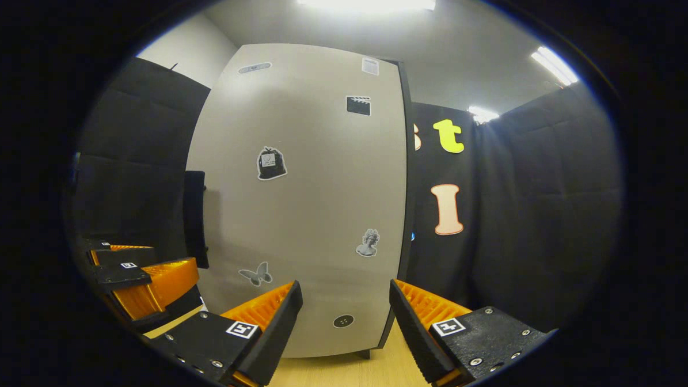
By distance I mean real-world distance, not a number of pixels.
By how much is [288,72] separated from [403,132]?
0.224 metres

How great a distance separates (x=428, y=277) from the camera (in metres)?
0.769

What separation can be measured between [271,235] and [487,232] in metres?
1.060

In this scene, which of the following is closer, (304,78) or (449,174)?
(304,78)

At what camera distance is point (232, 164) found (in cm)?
18.8

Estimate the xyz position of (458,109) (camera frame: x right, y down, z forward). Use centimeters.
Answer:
(90.0, -76.9, 110.1)

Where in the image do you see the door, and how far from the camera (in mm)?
(303,208), 223 mm

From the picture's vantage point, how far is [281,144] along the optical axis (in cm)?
21.5

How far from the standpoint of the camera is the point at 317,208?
230mm

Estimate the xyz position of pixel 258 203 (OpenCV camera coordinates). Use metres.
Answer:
(-0.101, 0.013, 0.200)

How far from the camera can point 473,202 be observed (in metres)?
0.868

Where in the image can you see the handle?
(194,220)

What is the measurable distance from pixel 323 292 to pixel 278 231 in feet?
0.397

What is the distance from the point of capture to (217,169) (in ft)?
0.588

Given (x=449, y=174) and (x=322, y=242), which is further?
(x=449, y=174)

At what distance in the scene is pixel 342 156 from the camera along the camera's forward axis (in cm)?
24.7

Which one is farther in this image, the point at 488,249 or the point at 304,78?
the point at 488,249

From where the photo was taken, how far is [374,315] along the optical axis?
0.835 feet

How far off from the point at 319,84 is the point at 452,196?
36.69 inches
